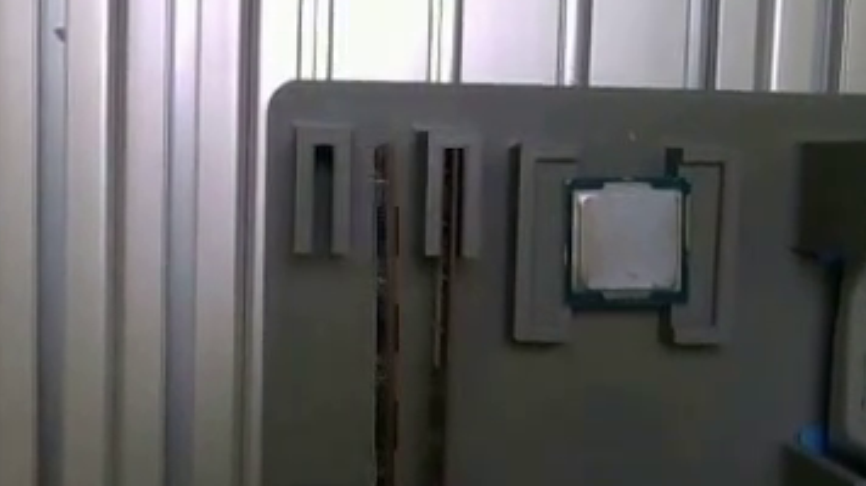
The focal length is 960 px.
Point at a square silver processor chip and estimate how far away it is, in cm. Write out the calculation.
Position in the image: (628, 224)
Edges: (627, 181), (627, 302)
Size in pixels = 302 - 181 = 121 px
Real size ≈ 3.5 cm
Depth = focal length × real size / size in pixels = 960 × 3.5 / 121 = 27.8 cm
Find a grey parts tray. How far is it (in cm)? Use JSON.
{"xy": [611, 433], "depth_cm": 29.0}
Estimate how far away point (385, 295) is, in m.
0.28
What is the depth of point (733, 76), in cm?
28.8
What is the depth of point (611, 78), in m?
0.29
